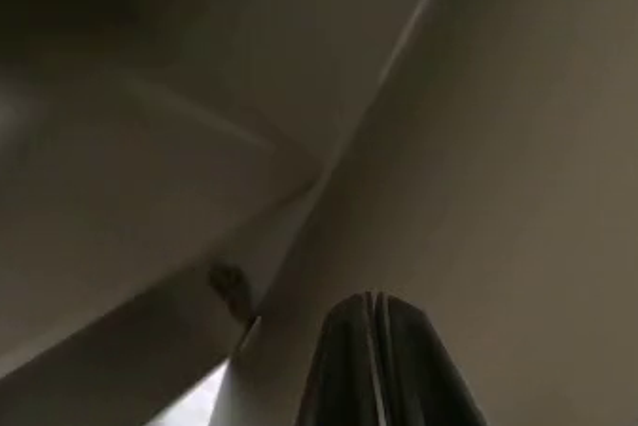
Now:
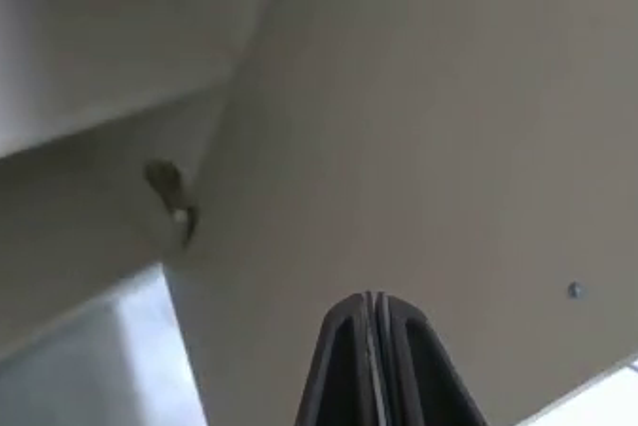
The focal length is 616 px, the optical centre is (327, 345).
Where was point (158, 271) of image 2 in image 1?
[221, 377]
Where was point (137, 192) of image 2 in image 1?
[196, 294]
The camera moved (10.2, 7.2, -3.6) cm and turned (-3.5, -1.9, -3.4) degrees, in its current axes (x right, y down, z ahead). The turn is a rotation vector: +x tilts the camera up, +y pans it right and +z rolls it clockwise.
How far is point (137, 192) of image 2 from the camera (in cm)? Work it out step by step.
Same point in image 1: (196, 294)
Lens distortion: small
Without the rotation = (196, 294) rotated by (3.5, 1.9, 3.4) degrees = (221, 249)
Shift in x = 221 - 137 = 84 px
Pixels from centre = 221 - 327 = -106 px
Depth = (focal length * move right - pixels from centre * move ahead) / shift = (616 * 10.2 - (-106) * (-3.6)) / 84 = (6283.2 - 381.6) / 84 = 5901.6 / 84 = 70.3 cm
